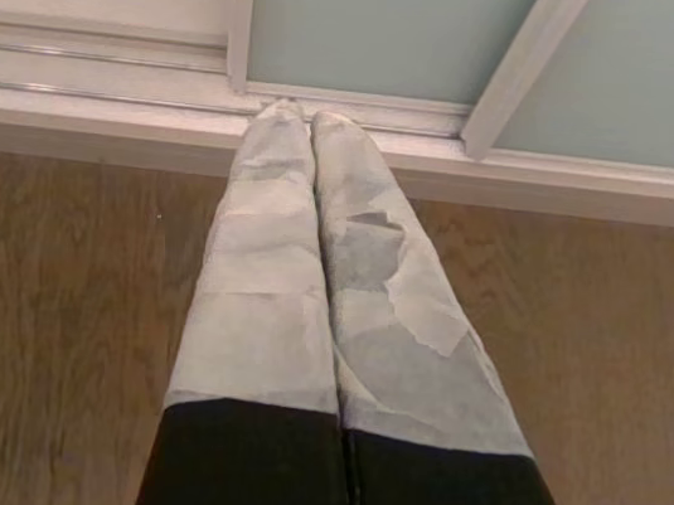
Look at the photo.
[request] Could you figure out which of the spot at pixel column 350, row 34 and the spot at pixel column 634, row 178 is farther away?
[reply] The spot at pixel column 634, row 178.
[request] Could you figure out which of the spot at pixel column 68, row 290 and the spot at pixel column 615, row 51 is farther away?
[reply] The spot at pixel column 68, row 290.
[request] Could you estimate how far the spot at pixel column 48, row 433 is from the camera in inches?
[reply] 26 inches.
